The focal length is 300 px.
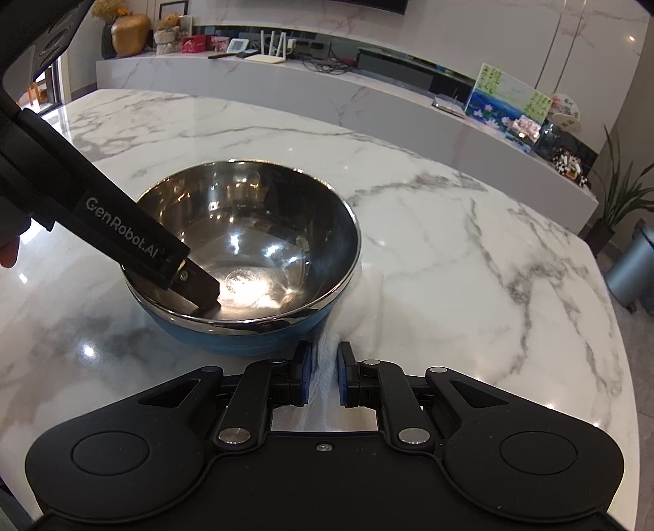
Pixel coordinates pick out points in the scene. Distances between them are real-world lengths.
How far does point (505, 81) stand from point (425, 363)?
151.5 cm

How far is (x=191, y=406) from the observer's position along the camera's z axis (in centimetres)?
6.4

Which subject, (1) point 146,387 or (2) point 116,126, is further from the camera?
(2) point 116,126

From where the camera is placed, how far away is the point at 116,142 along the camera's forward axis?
33.2cm

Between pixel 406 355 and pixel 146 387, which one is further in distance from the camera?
pixel 406 355

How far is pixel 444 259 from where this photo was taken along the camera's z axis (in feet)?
0.905

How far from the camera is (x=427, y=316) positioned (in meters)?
0.225

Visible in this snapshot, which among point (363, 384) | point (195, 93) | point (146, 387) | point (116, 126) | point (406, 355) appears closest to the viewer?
point (363, 384)

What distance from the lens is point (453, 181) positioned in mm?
402

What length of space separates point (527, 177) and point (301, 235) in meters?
1.374

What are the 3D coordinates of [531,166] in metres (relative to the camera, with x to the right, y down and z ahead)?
(0.919, -0.482, 1.075)

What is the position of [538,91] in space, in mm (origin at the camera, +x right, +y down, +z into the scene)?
(1035, -893, 1013)

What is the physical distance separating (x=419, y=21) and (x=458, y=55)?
24.9 centimetres

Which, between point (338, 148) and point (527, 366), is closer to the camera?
point (527, 366)

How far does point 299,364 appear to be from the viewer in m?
0.103

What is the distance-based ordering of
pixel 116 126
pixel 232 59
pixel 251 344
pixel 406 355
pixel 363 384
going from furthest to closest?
pixel 232 59 → pixel 116 126 → pixel 406 355 → pixel 251 344 → pixel 363 384

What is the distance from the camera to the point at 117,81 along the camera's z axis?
1.545m

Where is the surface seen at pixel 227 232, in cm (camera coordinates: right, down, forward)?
(-6.4, -2.8, 19.1)

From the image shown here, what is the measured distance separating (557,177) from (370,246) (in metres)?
1.338

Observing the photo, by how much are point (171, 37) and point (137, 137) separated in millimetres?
1878

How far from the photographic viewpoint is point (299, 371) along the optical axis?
0.325 ft

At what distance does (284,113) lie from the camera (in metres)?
0.464

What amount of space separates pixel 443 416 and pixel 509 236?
341 millimetres
